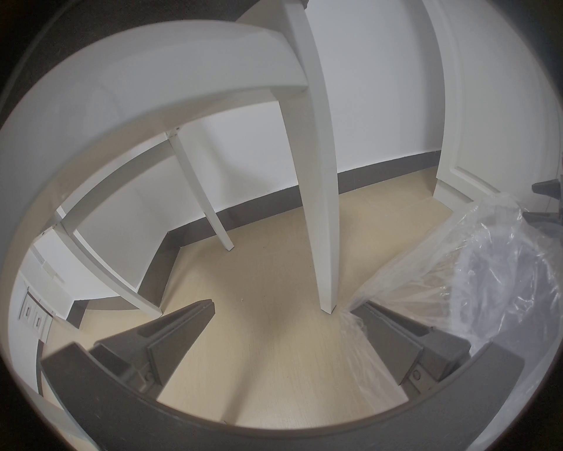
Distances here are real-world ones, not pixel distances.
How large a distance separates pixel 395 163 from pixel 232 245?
30.14 inches

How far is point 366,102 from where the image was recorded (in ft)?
1.29

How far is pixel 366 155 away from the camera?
516 mm

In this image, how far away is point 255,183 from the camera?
51.5 centimetres

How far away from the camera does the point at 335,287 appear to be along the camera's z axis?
0.21 meters

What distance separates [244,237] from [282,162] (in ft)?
0.97

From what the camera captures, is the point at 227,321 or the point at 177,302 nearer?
the point at 227,321

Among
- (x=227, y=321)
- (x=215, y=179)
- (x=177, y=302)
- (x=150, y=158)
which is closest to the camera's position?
(x=150, y=158)

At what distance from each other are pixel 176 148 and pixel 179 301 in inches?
16.82

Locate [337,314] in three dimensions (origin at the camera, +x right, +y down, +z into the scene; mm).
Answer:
(116, 182, 273)

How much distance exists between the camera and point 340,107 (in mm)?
404

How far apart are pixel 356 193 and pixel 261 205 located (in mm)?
388

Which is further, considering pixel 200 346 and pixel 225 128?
pixel 225 128

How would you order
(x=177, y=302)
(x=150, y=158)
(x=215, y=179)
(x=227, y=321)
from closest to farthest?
(x=150, y=158)
(x=227, y=321)
(x=177, y=302)
(x=215, y=179)

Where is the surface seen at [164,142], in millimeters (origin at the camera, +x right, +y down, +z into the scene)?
(-264, -187, 261)

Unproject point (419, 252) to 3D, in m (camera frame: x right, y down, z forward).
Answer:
(0.362, 0.071, 0.307)

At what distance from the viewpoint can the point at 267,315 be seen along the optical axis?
0.31 m

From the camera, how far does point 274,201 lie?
563 mm

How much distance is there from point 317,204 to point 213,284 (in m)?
0.41

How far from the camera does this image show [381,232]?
1.305ft

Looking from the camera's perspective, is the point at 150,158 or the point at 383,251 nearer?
the point at 150,158

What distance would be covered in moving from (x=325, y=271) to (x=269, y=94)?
0.18 metres

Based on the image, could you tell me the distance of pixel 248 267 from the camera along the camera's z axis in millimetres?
427
